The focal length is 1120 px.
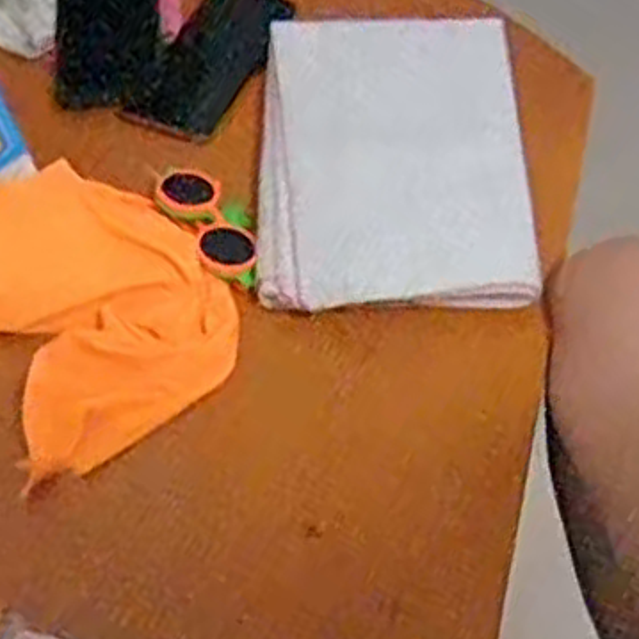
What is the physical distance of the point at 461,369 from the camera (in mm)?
667

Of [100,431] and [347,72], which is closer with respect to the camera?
[100,431]

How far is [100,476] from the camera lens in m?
0.66

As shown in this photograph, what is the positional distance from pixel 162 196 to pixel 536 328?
26.1cm

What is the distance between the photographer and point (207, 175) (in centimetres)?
76.0

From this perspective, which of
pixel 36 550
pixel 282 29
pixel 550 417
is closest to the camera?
pixel 36 550

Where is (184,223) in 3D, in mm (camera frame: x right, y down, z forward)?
(-89, -64, 743)

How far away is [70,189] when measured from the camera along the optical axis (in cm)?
74.2

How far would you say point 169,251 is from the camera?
2.319 ft

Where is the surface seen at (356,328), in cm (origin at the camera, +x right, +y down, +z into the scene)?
(2.3, 0.5, 67.6)

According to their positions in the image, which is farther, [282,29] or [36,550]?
[282,29]

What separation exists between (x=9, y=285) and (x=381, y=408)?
24.9cm

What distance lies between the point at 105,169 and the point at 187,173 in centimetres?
7.5

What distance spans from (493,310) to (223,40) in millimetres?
298

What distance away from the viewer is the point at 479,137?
74.9 cm

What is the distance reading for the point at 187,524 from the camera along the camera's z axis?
64.9cm

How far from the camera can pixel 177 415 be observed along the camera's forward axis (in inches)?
26.20

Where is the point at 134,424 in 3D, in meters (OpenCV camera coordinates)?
(-0.108, 0.061, 0.664)

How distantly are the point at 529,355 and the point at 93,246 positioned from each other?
0.928 ft

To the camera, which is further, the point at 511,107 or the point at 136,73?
the point at 136,73

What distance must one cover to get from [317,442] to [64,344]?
165mm

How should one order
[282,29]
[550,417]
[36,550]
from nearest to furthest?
1. [36,550]
2. [550,417]
3. [282,29]

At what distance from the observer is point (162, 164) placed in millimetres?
780
